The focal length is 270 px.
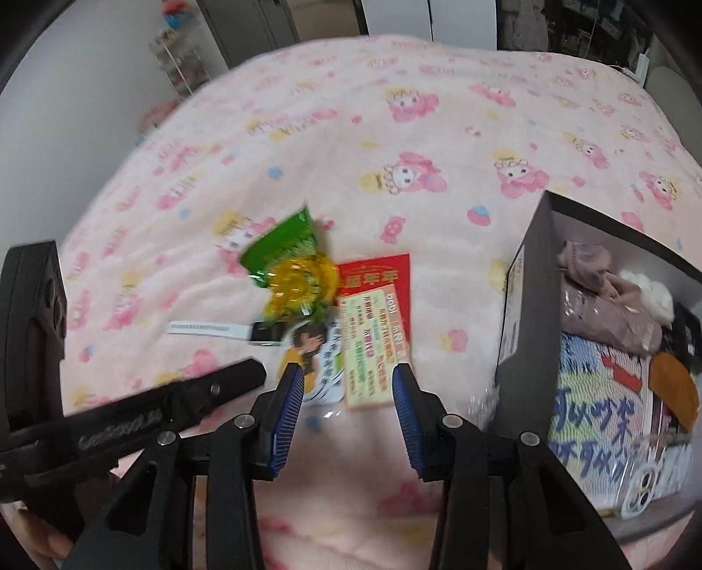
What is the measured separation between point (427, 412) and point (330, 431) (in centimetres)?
12.4

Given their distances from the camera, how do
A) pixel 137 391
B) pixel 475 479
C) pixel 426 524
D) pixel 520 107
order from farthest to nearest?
1. pixel 520 107
2. pixel 137 391
3. pixel 426 524
4. pixel 475 479

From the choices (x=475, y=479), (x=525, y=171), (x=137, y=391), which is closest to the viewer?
(x=475, y=479)

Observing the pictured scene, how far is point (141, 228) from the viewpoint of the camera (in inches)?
13.79

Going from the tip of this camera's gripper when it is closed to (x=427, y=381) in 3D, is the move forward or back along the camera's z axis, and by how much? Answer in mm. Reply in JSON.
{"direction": "forward", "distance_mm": 64}

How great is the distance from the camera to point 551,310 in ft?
0.397

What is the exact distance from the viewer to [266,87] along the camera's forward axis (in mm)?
525

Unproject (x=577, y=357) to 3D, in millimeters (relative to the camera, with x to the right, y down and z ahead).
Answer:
(177, 44, 149)

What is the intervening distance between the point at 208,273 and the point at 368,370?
21.3cm

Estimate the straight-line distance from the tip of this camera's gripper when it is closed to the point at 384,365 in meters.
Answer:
0.079

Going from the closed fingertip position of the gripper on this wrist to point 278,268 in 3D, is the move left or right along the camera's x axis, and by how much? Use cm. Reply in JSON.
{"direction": "left", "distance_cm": 6.4}

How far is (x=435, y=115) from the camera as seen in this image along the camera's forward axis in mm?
316

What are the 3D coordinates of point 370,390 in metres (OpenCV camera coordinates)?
(0.017, 0.067, 0.195)

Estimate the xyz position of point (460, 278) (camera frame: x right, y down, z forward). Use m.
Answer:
(0.103, -0.020, 0.231)

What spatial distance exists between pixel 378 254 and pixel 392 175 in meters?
0.115

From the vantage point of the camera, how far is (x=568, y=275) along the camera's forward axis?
15.4 centimetres

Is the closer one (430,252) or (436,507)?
(436,507)

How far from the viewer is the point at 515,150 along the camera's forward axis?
28.6 centimetres

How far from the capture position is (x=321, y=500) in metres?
0.155

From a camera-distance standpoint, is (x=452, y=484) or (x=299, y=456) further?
(x=299, y=456)

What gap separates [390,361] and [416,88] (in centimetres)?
42.4

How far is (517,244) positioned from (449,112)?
0.788ft

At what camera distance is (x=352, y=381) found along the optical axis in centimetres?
20.2

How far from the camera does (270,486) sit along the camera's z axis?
164mm

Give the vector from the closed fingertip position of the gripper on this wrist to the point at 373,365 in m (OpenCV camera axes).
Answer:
(0.018, 0.014, 0.075)

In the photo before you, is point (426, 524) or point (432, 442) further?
point (426, 524)

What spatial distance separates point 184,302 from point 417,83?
1.609 ft
